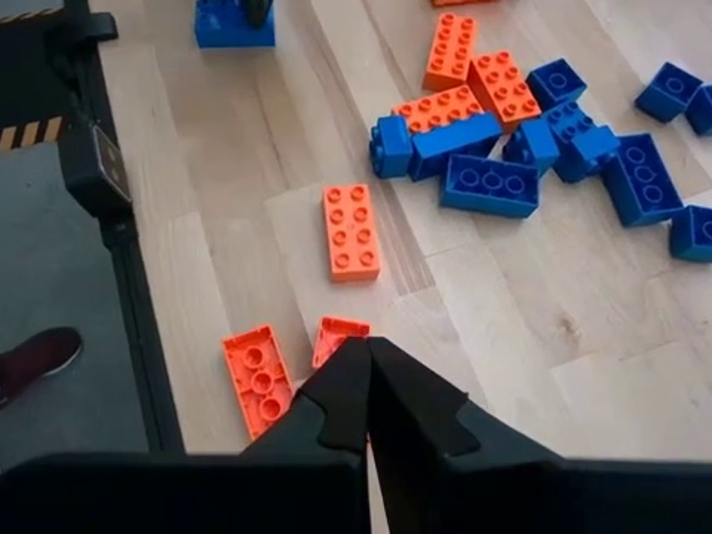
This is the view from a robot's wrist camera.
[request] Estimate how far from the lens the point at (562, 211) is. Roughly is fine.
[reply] 36 centimeters from the camera.
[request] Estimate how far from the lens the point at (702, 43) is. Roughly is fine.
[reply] 43 centimeters from the camera.
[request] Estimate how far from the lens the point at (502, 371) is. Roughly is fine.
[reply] 32 centimeters from the camera.
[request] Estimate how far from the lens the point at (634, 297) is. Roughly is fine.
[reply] 34 centimeters from the camera.
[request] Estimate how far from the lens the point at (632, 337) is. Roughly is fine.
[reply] 33 centimeters from the camera.
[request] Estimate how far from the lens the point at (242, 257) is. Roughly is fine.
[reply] 33 centimeters from the camera.
